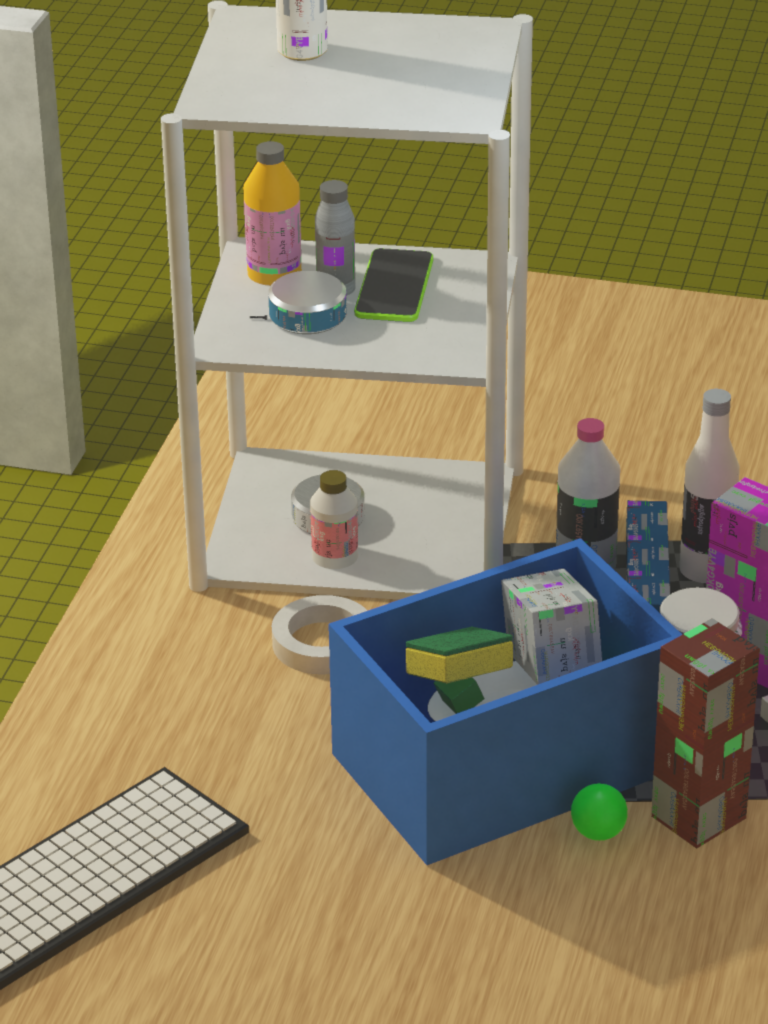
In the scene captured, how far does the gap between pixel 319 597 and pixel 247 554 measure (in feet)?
0.428

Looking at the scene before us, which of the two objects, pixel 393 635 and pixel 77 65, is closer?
pixel 393 635

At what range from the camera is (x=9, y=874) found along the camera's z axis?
112.22 inches

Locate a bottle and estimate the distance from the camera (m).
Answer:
[272, 217], 3.174 m

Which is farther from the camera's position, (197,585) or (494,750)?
(197,585)

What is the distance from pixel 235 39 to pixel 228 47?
2.0 cm

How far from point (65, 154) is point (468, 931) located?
291.4cm

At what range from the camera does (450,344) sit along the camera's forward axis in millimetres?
3118

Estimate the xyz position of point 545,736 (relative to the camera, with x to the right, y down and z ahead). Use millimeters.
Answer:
(160, 222, 2868)

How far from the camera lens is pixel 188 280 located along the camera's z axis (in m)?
3.033

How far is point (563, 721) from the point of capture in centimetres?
287.0

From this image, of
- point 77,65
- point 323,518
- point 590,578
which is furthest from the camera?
point 77,65

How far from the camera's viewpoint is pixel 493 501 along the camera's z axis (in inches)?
123.51

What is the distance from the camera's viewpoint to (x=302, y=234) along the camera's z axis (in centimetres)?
516.4

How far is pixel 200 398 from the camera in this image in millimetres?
3593

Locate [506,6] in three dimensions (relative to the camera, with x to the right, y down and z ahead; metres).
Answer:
(0.251, -1.036, 5.934)

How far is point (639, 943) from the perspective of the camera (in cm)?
278.5

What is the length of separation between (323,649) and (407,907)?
394 mm
